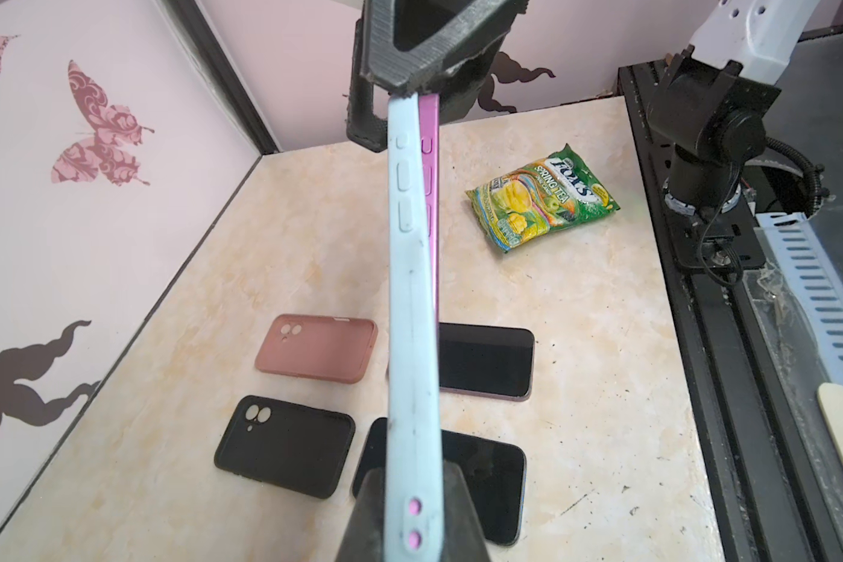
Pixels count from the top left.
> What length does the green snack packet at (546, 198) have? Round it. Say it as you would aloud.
fifteen centimetres
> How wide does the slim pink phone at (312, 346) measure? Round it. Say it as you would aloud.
eight centimetres
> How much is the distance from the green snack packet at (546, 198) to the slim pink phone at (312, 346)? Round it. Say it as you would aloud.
thirty-three centimetres
